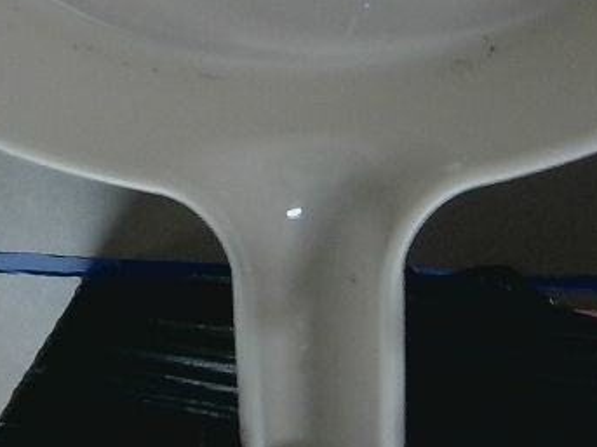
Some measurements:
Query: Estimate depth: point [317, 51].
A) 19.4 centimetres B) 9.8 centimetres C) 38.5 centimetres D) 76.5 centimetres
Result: A
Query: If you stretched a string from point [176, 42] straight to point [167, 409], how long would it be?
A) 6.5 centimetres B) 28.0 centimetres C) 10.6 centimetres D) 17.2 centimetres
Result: C
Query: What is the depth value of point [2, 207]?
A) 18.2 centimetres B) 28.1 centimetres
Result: B
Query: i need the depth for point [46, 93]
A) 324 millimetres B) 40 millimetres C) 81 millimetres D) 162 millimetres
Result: D
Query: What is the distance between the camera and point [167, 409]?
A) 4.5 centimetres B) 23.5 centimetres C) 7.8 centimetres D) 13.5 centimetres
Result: B
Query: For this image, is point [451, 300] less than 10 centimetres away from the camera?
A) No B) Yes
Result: A
